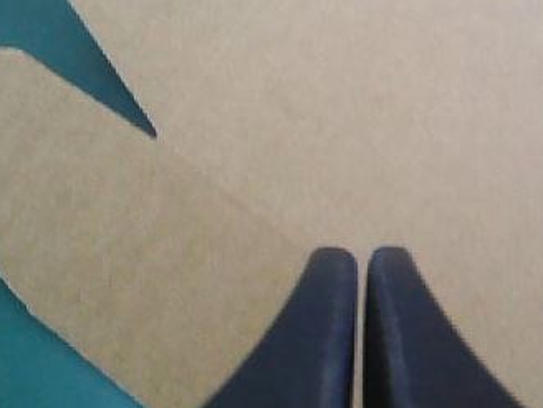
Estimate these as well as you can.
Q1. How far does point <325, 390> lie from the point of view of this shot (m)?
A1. ~0.085 metres

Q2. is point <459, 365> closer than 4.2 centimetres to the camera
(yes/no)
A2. No

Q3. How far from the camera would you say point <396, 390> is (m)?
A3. ~0.086 metres

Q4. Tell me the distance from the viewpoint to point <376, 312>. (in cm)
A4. ~10.2 centimetres

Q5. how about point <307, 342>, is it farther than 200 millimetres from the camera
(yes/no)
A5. No

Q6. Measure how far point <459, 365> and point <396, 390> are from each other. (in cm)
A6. ~0.8 centimetres

